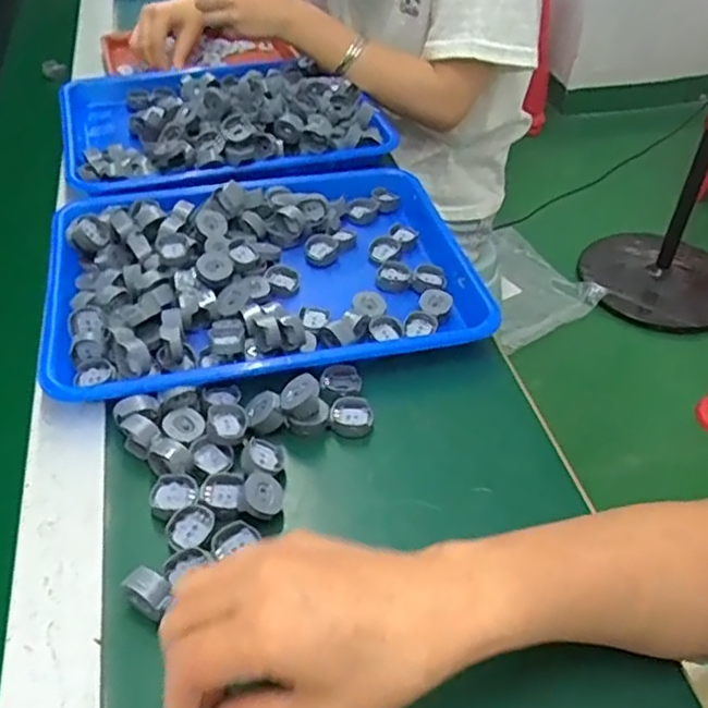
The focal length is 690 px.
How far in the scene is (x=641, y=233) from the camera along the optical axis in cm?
181.8

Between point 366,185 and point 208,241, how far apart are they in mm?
173

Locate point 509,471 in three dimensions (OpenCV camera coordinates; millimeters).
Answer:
(102, 77, 455)

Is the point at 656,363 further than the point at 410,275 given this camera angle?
Yes

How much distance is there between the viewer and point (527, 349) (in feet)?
5.03

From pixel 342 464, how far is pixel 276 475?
0.153 feet

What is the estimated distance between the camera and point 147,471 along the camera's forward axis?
440 millimetres

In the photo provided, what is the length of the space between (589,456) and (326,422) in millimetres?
1088

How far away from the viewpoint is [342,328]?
0.50m

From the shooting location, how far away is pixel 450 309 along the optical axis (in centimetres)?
55.1

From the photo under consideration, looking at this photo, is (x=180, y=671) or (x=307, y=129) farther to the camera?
(x=307, y=129)

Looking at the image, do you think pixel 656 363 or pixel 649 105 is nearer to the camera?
pixel 656 363

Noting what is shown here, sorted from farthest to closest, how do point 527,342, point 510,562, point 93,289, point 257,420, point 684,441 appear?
point 527,342 → point 684,441 → point 93,289 → point 257,420 → point 510,562

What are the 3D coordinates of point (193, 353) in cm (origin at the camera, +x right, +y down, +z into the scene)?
(-11.7, 0.0, 50.1)

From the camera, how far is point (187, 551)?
1.286ft

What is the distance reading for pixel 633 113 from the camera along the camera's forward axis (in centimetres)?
229.7

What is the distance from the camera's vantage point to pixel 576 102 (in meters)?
2.22

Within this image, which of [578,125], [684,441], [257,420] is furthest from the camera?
[578,125]

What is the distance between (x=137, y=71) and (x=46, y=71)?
0.13 meters

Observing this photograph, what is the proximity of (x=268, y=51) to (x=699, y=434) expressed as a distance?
1106 millimetres

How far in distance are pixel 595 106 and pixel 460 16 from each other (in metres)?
1.70

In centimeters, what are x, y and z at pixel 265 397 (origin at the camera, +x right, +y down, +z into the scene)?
(-6.0, 2.9, 46.4)

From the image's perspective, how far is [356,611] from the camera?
27.5cm
